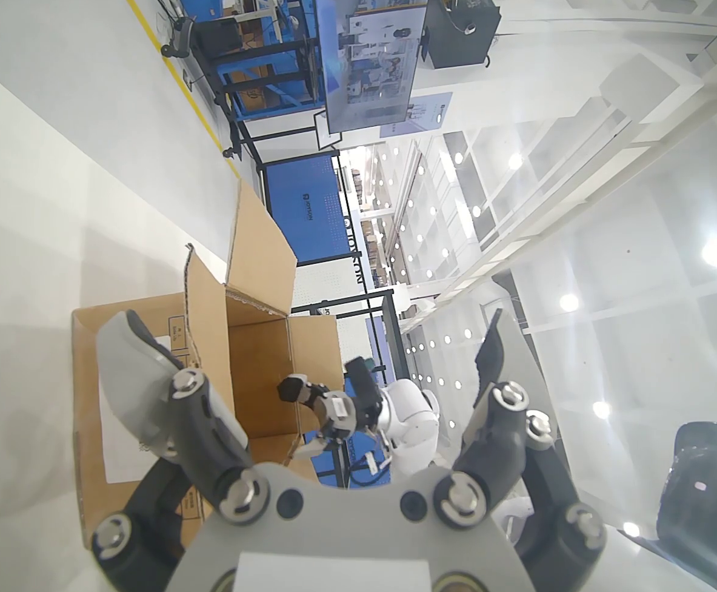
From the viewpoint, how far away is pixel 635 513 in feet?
12.541

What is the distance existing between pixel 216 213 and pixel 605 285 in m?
5.102

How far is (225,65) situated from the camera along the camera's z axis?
2323 millimetres

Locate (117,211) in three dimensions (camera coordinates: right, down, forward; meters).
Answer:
(-0.319, -0.112, 0.365)

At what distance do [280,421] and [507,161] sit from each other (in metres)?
5.601

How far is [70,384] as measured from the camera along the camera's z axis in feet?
0.841

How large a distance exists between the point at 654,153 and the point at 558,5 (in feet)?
7.371

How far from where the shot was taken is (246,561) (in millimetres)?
48

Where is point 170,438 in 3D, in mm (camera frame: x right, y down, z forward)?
(-53, 40, 78)

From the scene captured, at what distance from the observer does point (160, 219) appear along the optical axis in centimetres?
45.9

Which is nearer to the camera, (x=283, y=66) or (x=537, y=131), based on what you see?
(x=283, y=66)

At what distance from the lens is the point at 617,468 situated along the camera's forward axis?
399.8 cm

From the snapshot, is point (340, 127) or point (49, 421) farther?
point (340, 127)

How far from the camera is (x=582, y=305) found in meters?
4.265

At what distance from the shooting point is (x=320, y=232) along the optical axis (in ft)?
11.483

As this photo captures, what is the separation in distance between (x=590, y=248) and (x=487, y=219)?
1.677 meters

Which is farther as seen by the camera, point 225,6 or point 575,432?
point 575,432

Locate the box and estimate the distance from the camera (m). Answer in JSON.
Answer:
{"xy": [254, 350], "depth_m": 0.559}
